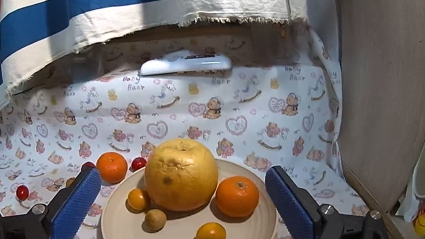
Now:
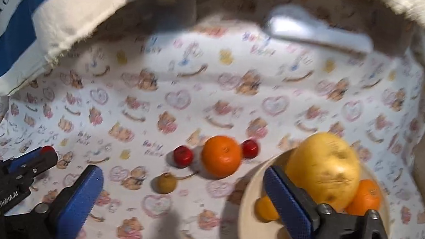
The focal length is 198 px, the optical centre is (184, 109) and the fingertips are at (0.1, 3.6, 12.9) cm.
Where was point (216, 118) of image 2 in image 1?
[116, 144]
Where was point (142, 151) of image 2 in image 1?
[66, 169]
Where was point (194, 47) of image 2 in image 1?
[93, 90]
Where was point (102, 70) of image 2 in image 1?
[42, 109]
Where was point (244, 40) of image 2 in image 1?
[123, 81]
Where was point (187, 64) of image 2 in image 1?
[90, 102]
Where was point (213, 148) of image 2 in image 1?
[102, 160]
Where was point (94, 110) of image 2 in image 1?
[39, 142]
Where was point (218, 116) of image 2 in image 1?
[118, 143]
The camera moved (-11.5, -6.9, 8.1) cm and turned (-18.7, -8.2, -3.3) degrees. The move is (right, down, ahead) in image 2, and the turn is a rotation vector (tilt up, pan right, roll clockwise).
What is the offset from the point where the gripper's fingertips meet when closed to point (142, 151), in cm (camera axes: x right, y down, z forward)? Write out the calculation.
Same point in image 1: (66, 169)
Lens distortion: too large to triangulate
Depth ≈ 27.3 cm
Right of the camera ≈ -5.9 cm
Down from the camera ≈ 6.0 cm
Offset = (right, down, depth) - fingertips = (-5.9, 6.0, 27.3) - (0.1, 3.6, 12.9) = (-6.0, 2.4, 14.4) cm
Between the fingers? no
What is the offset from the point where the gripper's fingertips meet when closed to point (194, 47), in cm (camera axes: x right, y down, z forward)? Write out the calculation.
Same point in image 1: (93, 90)
Lens distortion: too large to triangulate
Depth ≈ 21.6 cm
Right of the camera ≈ 1.2 cm
Down from the camera ≈ -7.1 cm
Offset = (right, down, depth) - fingertips = (1.2, -7.1, 21.6) - (0.1, 3.6, 12.9) = (1.1, -10.7, 8.7) cm
Between the fingers? no
